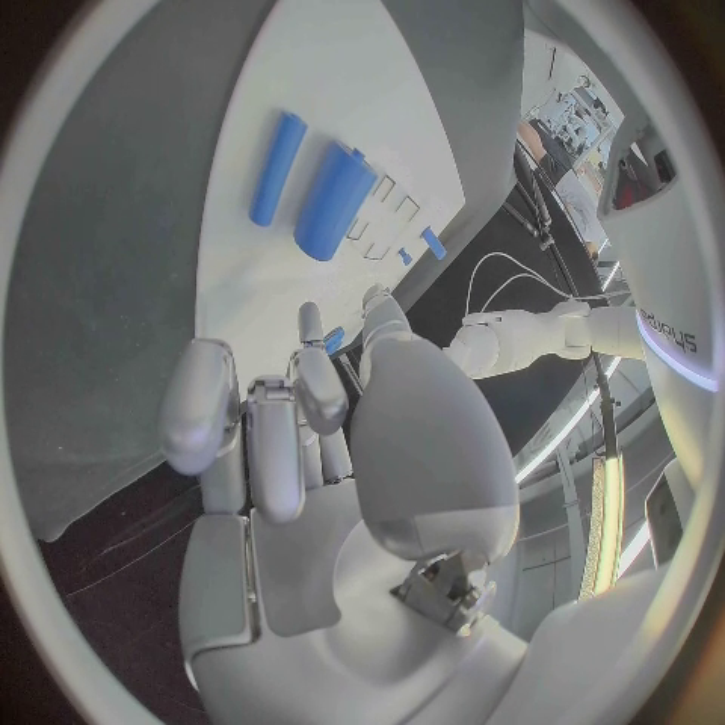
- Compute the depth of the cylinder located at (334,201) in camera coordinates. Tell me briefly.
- The camera is 106 mm from the cylinder located at (334,201).
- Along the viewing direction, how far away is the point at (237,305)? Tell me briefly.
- The depth is 148 mm.
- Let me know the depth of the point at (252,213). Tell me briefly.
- Looks like 93 mm.
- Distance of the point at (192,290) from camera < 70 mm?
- no
